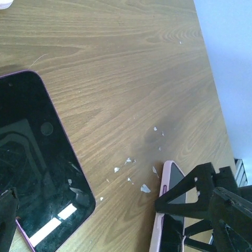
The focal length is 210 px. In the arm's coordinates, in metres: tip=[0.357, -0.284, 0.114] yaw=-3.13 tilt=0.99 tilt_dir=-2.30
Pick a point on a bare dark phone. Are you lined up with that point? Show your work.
Bare dark phone: at (17, 157)
Spot straight below the gripper: (26, 191)
Gap right in the picture ≈ -0.010 m
Gap up in the picture ≈ 0.025 m
Picture right, in the arm's axes = (cos(yaw), sin(yaw)) = (cos(-3.13), sin(-3.13)) = (-1.000, -0.012)
Picture up, in the arm's axes = (-sin(yaw), cos(yaw)) = (0.012, -1.000)
Move = gap right × picture right + gap up × picture up = -0.010 × (-1.000, -0.012) + 0.025 × (0.012, -1.000) = (0.010, -0.025) m
New position = tip + move = (0.357, -0.284) + (0.010, -0.025) = (0.367, -0.309) m
Length of the move = √(0.010² + (-0.025)²) = 0.027 m
Lined up (within 0.02 m)? 0.027 ≥ 0.02, so no
